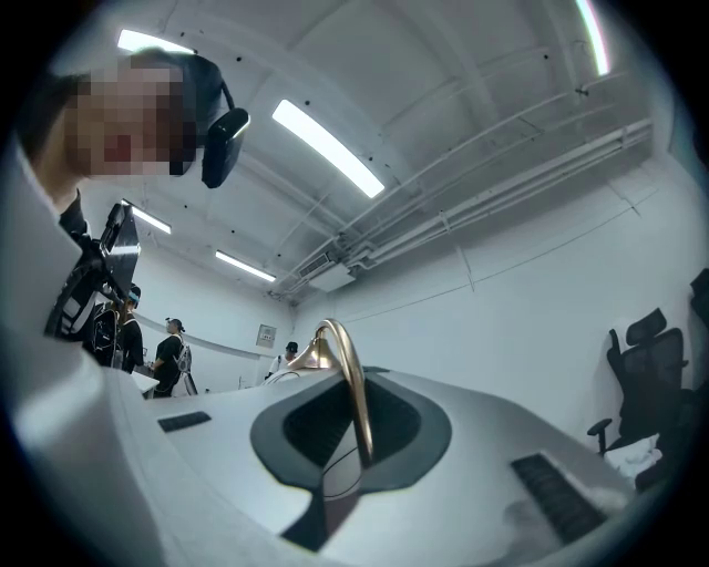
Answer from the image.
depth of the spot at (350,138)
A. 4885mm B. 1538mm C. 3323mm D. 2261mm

B

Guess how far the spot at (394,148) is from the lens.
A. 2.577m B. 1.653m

B

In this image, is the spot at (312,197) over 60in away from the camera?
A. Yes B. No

A

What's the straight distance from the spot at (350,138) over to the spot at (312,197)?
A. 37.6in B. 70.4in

A

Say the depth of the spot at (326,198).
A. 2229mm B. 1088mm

A

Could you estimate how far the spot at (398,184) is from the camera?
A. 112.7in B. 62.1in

B

